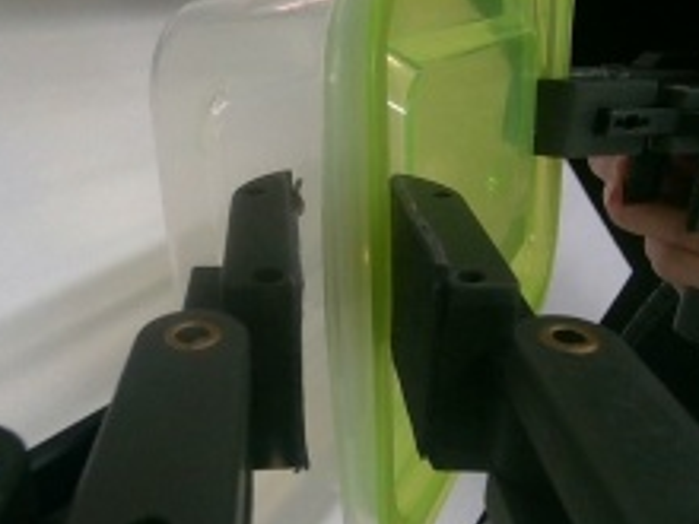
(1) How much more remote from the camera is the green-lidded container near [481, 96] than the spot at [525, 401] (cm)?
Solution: approximately 12.6 cm
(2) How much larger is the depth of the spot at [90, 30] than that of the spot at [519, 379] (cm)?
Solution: approximately 16.7 cm
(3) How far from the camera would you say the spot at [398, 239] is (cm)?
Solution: approximately 10.3 cm
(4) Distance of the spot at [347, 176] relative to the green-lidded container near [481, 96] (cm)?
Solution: approximately 11.2 cm
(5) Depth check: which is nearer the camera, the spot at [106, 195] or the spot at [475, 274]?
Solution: the spot at [475, 274]
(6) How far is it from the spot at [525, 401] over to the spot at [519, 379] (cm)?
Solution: approximately 0.3 cm
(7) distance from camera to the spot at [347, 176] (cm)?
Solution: approximately 10.1 cm
